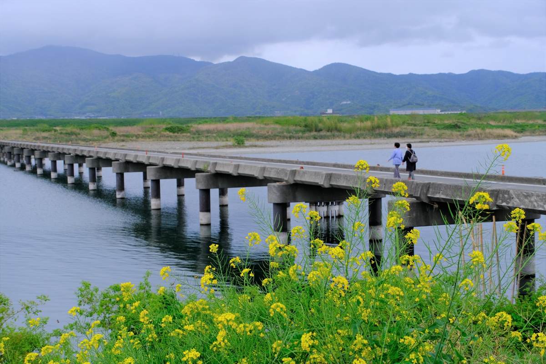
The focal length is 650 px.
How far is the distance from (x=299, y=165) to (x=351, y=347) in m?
26.6

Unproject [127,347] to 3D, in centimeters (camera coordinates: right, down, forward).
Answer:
(-152, 173, 684)

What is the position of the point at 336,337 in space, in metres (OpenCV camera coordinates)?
(0.53, 1.31, 5.48)

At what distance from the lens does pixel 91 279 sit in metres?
19.0

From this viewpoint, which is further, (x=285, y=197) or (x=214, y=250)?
(x=285, y=197)

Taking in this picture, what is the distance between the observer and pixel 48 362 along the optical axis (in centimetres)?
731

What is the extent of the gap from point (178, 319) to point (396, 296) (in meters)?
3.58

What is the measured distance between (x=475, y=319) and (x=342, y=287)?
4.14 feet

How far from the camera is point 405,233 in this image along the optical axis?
15.1m

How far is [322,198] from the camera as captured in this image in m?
22.5

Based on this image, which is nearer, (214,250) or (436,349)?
(436,349)

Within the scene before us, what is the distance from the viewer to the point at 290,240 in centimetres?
2316

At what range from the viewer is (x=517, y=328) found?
10.0 meters

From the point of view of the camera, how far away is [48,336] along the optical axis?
410 inches

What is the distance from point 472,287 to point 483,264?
0.30m

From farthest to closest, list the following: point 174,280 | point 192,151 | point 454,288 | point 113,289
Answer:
point 192,151 > point 174,280 > point 113,289 > point 454,288

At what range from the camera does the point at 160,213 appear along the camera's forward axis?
3231cm

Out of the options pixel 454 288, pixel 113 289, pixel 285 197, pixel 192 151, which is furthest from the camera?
pixel 192 151

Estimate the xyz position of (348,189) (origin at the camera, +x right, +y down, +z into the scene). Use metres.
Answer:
(2.41, 0.22, 20.70)

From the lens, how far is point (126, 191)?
43188 millimetres

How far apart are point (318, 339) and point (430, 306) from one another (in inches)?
43.0

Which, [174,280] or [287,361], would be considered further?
[174,280]

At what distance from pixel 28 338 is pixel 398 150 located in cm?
1227
